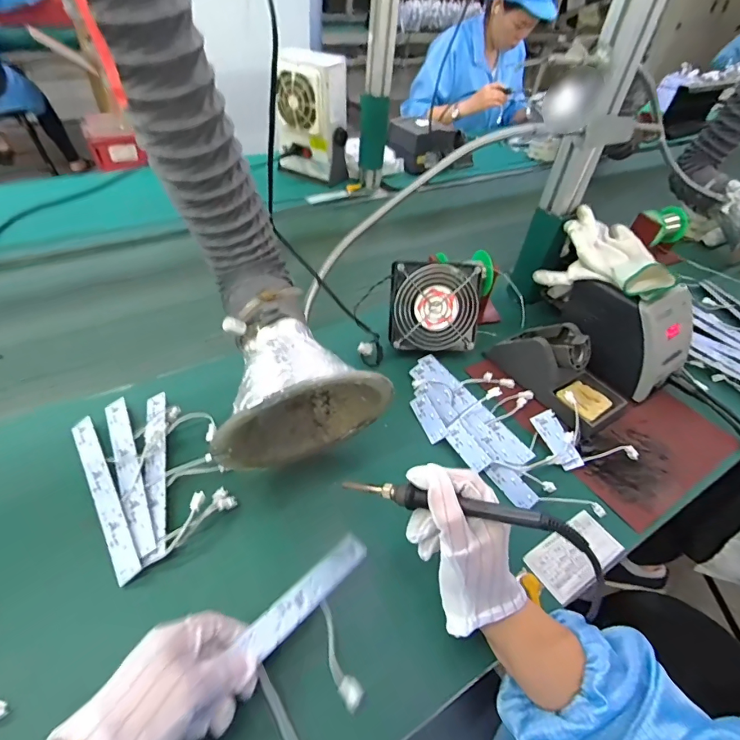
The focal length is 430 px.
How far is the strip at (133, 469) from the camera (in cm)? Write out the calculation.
Endpoints: (113, 402), (146, 558)
Physical span: about 16.7 cm
Apparent span = sqrt((146 - 113)^2 + (558 - 402)^2) = 159 px
Distance = focal length * physical span / apparent span = 430 * 16.7 / 159 = 45.2 cm
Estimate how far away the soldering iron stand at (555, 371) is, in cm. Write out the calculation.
Endpoints: (518, 334), (617, 417)
Physical span: about 17.2 cm
Apparent span = sqrt((617 - 518)^2 + (417 - 334)^2) = 129 px
Distance = focal length * physical span / apparent span = 430 * 17.2 / 129 = 57.3 cm
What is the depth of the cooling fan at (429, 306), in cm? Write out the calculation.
Endpoints: (389, 306), (480, 306)
Physical span: about 12.7 cm
Apparent span = 480 - 389 = 91 px
Distance = focal length * physical span / apparent span = 430 * 12.7 / 91 = 60.0 cm
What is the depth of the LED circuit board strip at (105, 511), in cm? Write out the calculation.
Endpoints: (82, 419), (131, 580)
Physical span: about 16.9 cm
Apparent span = sqrt((131 - 82)^2 + (580 - 419)^2) = 168 px
Distance = focal length * physical span / apparent span = 430 * 16.9 / 168 = 43.3 cm
